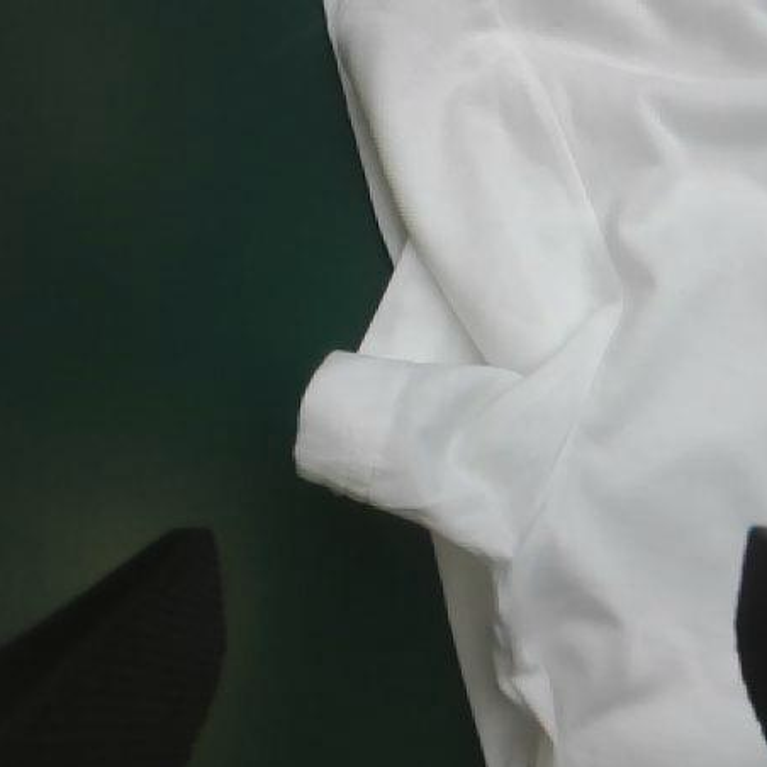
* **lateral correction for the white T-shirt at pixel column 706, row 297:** Right
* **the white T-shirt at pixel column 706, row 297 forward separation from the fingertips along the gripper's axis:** 169 millimeters
